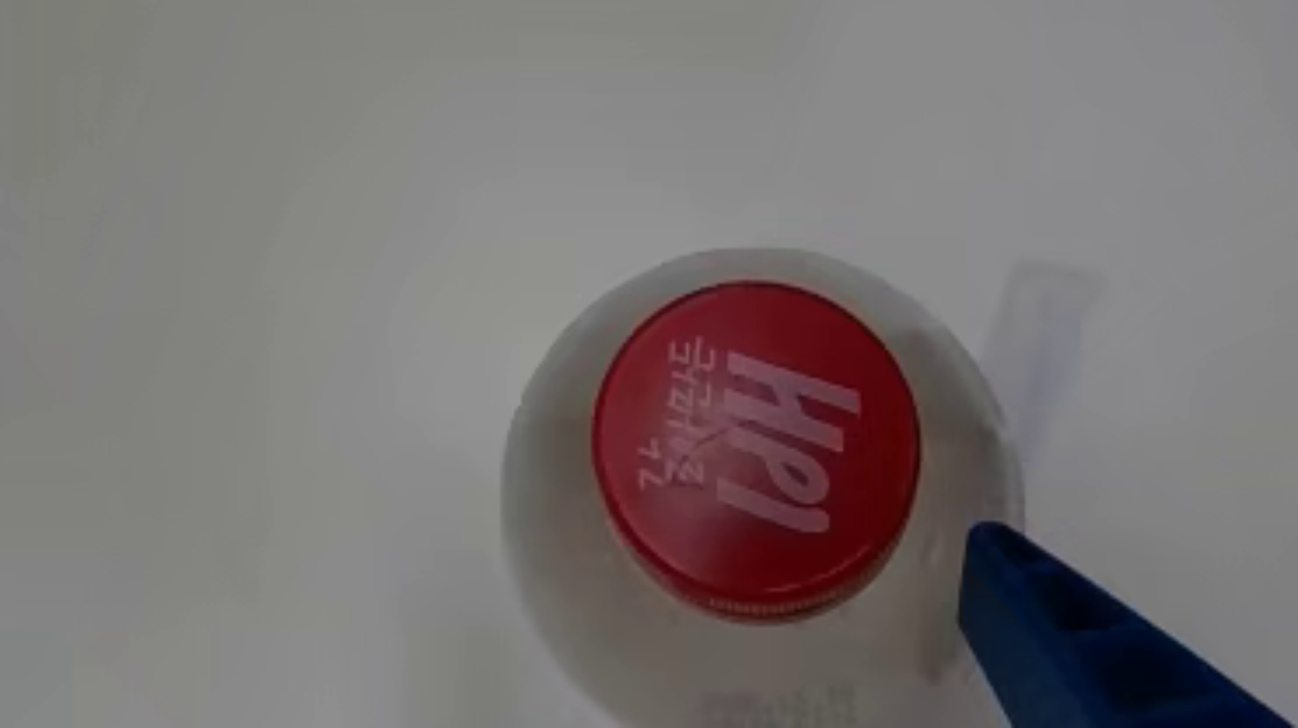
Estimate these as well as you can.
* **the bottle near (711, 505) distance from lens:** 4.9in
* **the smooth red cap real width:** 1.2in
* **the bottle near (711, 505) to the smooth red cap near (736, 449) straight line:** 0.2in
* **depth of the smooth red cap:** 4.9in
